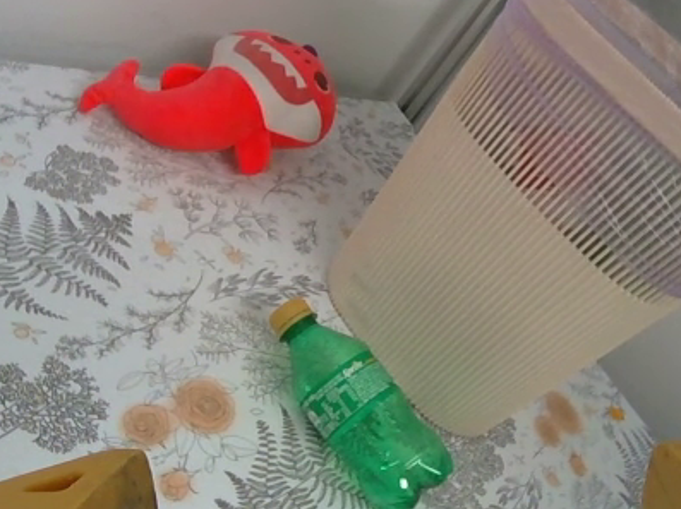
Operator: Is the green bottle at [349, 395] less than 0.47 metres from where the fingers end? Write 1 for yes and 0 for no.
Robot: 1
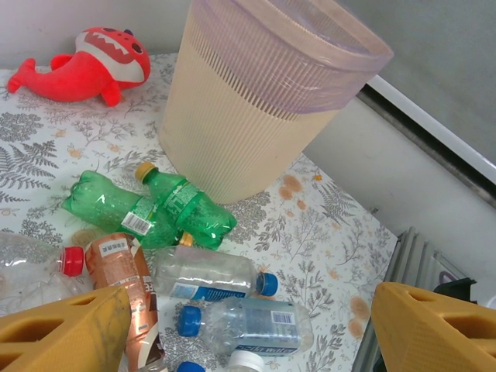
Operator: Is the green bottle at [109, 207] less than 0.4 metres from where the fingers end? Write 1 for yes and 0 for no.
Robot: 1
